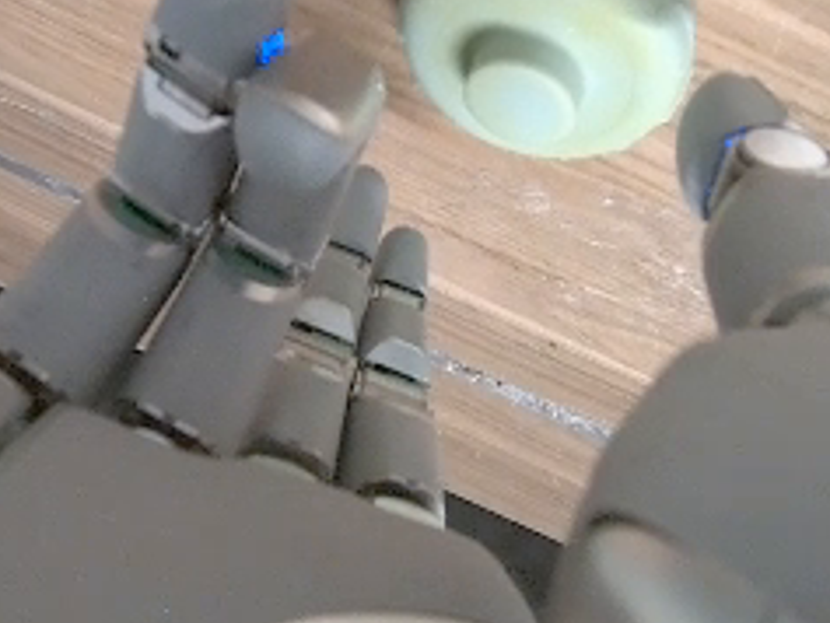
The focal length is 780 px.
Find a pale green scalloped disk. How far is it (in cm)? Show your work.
Position in the image: (541, 29)
Endpoints: (400, 24), (695, 24)
Apparent size = 695 − 400 = 295 px
Physical size ≈ 5.9 cm
Depth = focal length × physical size / apparent size = 780 × 5.9 / 295 = 15.6 cm
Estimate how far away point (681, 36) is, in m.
0.153
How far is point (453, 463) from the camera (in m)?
0.542
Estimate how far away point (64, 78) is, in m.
0.290
